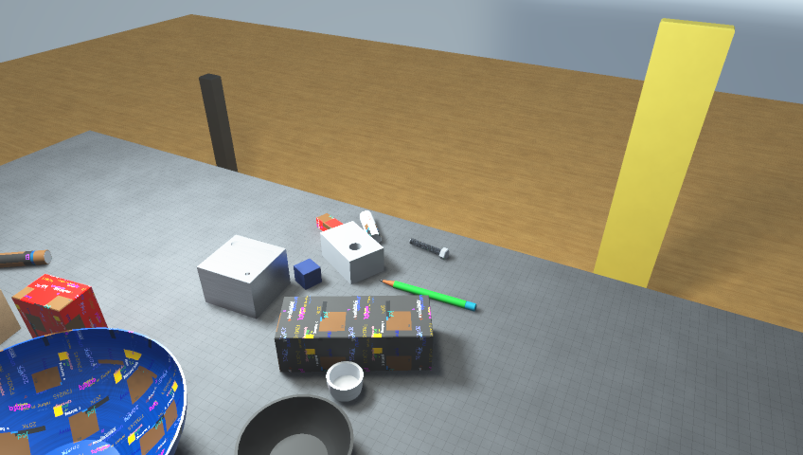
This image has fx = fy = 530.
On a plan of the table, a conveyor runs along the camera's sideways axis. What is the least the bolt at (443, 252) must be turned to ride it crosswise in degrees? 57
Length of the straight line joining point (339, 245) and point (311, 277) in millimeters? 60
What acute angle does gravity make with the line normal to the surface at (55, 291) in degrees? 0
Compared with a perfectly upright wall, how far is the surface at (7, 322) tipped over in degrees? 0
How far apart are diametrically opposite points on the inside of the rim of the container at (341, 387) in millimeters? 34
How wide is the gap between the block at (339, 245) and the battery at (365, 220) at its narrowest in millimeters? 14
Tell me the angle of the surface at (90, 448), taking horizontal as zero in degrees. 0
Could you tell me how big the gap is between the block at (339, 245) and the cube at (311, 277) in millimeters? 30
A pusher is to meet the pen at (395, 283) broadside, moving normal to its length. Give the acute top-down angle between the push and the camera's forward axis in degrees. 23
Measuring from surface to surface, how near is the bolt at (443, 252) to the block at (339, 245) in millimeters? 66
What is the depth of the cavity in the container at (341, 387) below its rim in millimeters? 18
